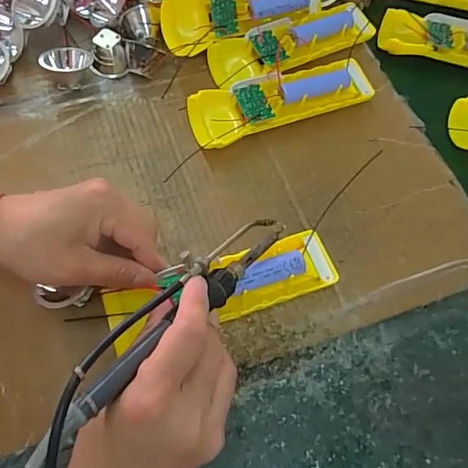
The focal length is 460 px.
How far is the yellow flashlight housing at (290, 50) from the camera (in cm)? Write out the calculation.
Endpoints: (208, 68), (370, 22)
Actual size ~ 16.0 cm
Apparent size = sqrt((370 - 208)**2 + (68 - 22)**2) = 168 px
Distance = focal length * actual size / apparent size = 460 * 16.0 / 168 = 43.8 cm
